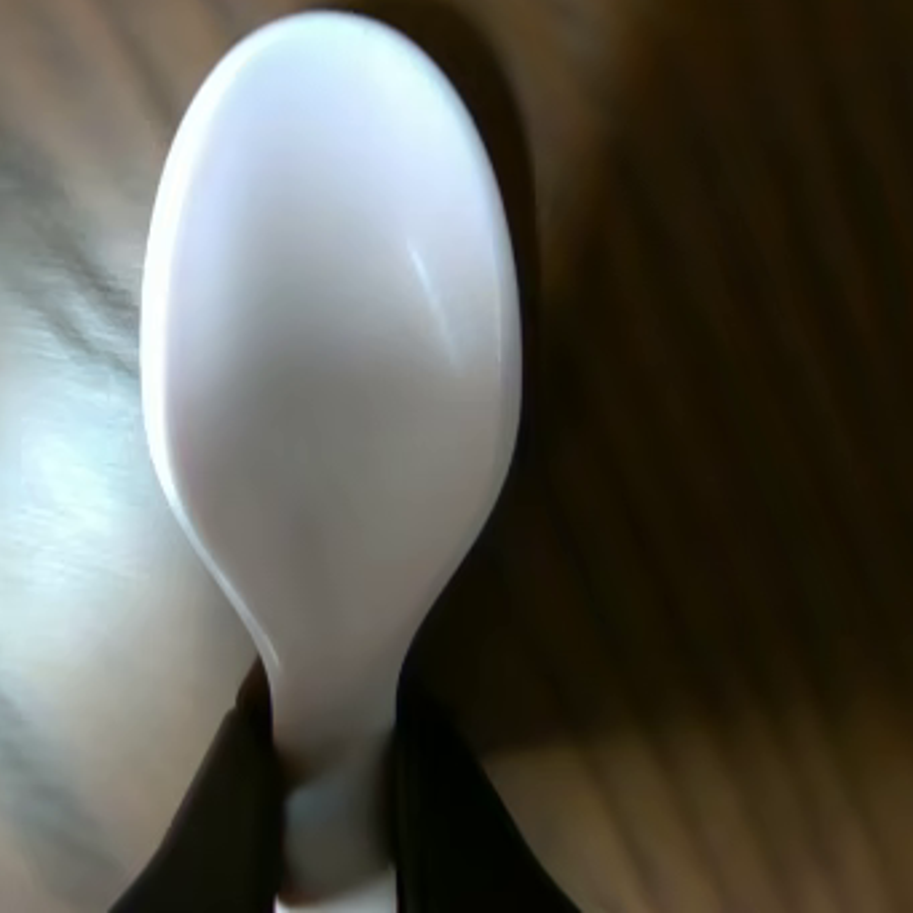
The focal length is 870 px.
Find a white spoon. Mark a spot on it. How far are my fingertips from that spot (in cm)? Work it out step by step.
Where the fingertips would meet: pixel (361, 740), depth ≈ 9.5 cm
White spoon: pixel (330, 293), depth ≈ 7.5 cm
Ahead = object depth - fingertip depth = 7.5 - 9.5 = -2.0 cm
Right of the fingertips ≈ -0.2 cm
Down from the fingertips ≈ -4.6 cm
Total distance = sqrt(ahead^2 + right^2 + down^2) = sqrt((-2.0)^2 + (-0.2)^2 + (-4.6)^2) = 5.0 cm
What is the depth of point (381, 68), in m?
0.070
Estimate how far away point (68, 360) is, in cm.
8.4
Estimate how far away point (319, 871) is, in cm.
9.0
